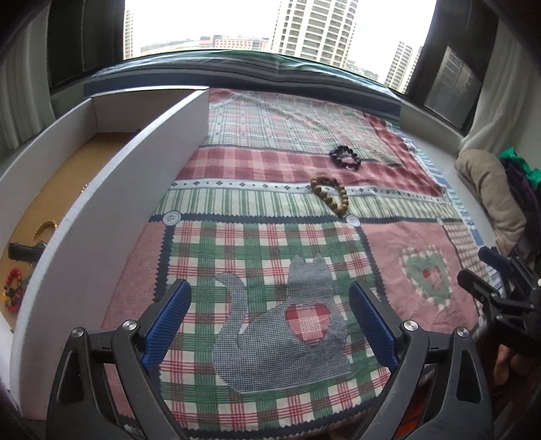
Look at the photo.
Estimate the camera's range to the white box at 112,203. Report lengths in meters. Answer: 0.148 m.
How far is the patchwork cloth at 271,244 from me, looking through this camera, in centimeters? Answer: 23.8 cm.
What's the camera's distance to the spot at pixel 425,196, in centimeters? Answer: 37.2 cm.
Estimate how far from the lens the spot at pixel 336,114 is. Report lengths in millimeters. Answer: 558 mm.
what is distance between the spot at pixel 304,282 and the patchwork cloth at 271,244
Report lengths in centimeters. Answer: 5.8 cm.
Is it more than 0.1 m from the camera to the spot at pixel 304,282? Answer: Yes.
